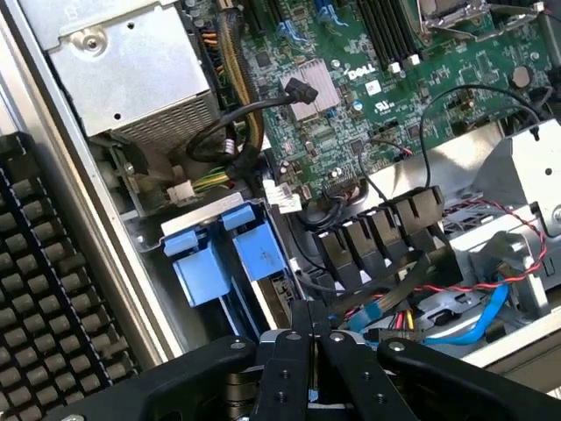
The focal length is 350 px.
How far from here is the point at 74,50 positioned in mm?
159

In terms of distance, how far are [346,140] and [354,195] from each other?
53 mm

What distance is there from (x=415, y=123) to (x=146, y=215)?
10.51 inches

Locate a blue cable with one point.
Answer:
[473, 329]

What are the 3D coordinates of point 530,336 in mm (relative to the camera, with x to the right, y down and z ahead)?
(141, 69, 192)

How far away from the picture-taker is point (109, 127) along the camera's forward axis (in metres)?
0.162

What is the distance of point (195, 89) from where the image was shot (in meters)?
0.165

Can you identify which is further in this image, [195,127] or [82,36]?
[195,127]

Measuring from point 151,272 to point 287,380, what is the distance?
0.115m

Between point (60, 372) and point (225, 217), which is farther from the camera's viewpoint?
point (60, 372)

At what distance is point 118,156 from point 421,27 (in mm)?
299

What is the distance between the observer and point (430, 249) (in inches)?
10.13

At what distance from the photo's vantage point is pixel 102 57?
0.160 m

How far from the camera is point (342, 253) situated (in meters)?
0.255

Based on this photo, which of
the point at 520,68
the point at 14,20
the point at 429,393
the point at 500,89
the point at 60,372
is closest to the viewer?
the point at 429,393

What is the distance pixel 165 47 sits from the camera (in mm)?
163

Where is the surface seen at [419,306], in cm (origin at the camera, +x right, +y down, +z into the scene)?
(10.2, 6.8, 25.2)

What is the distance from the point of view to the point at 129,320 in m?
0.329
